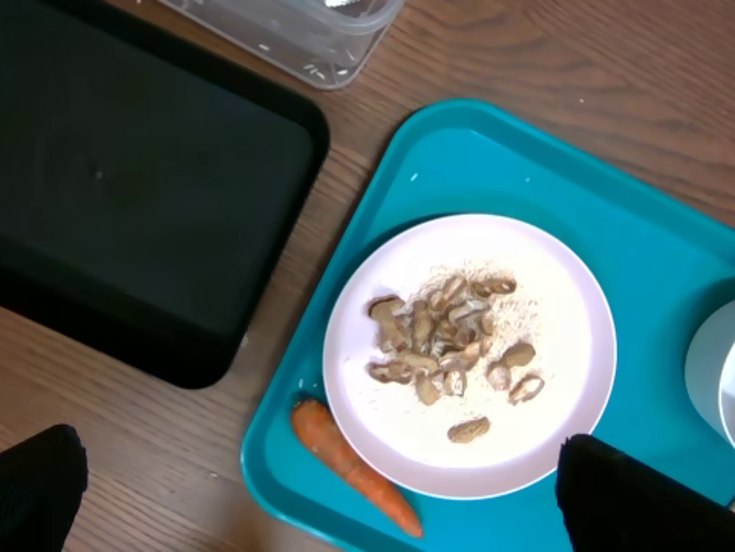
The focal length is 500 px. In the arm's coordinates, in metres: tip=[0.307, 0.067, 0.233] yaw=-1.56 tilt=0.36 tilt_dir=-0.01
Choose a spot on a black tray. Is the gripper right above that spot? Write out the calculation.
Black tray: pixel (74, 166)
Going straight down, the gripper lands at: (317, 296)
Error right in the picture: about -0.159 m
Error up in the picture: about 0.081 m
Picture right, in the arm's axes = (cos(yaw), sin(yaw)) = (cos(-1.56), sin(-1.56)) = (0.011, -1.000)
Picture up, in the arm's axes = (-sin(yaw), cos(yaw)) = (1.000, 0.011)
Move = error right * picture right + error up * picture up = -0.159 * (0.011, -1.000) + 0.081 * (1.000, 0.011) = (0.079, 0.160) m
Goal = tip + move = (0.307, 0.067) + (0.079, 0.160) = (0.386, 0.227) m
Distance to move = sqrt(0.079^2 + 0.160^2) = 0.178 m
Lined up (within 0.02 m)? 0.178 >= 0.02, so no
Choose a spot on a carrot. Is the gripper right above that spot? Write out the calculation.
Carrot: pixel (313, 422)
Going straight down, the gripper lands at: (317, 296)
Error right in the picture: about -0.002 m
Error up in the picture: about -0.079 m
Picture right, in the arm's axes = (cos(yaw), sin(yaw)) = (cos(-1.56), sin(-1.56)) = (0.011, -1.000)
Picture up, in the arm's axes = (-sin(yaw), cos(yaw)) = (1.000, 0.011)
Move = error right * picture right + error up * picture up = -0.002 * (0.011, -1.000) + (-0.079) * (1.000, 0.011) = (-0.079, 0.001) m
Goal = tip + move = (0.307, 0.067) + (-0.079, 0.001) = (0.228, 0.068) m
Distance to move = sqrt((-0.079)^2 + 0.001^2) = 0.079 m
Lined up (within 0.02 m)? 0.079 >= 0.02, so no
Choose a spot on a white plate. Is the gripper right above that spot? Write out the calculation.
White plate: pixel (449, 239)
Going straight down, the gripper lands at: (317, 296)
Error right in the picture: about 0.082 m
Error up in the picture: about 0.036 m
Picture right, in the arm's axes = (cos(yaw), sin(yaw)) = (cos(-1.56), sin(-1.56)) = (0.011, -1.000)
Picture up, in the arm's axes = (-sin(yaw), cos(yaw)) = (1.000, 0.011)
Move = error right * picture right + error up * picture up = 0.082 * (0.011, -1.000) + 0.036 * (1.000, 0.011) = (0.037, -0.082) m
Goal = tip + move = (0.307, 0.067) + (0.037, -0.082) = (0.344, -0.015) m
Distance to move = sqrt(0.037^2 + (-0.082)^2) = 0.090 m
Lined up (within 0.02 m)? 0.090 >= 0.02, so no
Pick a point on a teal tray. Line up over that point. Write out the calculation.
Teal tray: pixel (469, 161)
Going straight down, the gripper lands at: (317, 296)
Error right in the picture: about 0.096 m
Error up in the picture: about 0.086 m
Picture right, in the arm's axes = (cos(yaw), sin(yaw)) = (cos(-1.56), sin(-1.56)) = (0.011, -1.000)
Picture up, in the arm's axes = (-sin(yaw), cos(yaw)) = (1.000, 0.011)
Move = error right * picture right + error up * picture up = 0.096 * (0.011, -1.000) + 0.086 * (1.000, 0.011) = (0.087, -0.095) m
Goal = tip + move = (0.307, 0.067) + (0.087, -0.095) = (0.394, -0.028) m
Distance to move = sqrt(0.087^2 + (-0.095)^2) = 0.129 m
Lined up to begin with (within 0.02 m)? 0.129 >= 0.02, so no
